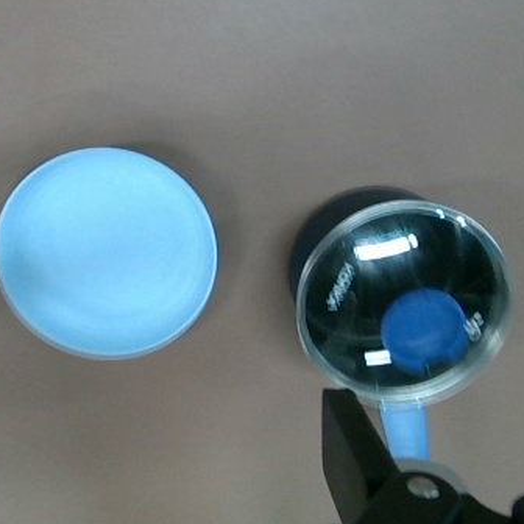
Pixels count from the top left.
> From the wrist camera view, how far is the blue plate at pixel x=106, y=237 from the fingertips? No need to be exact.
about 40 centimeters
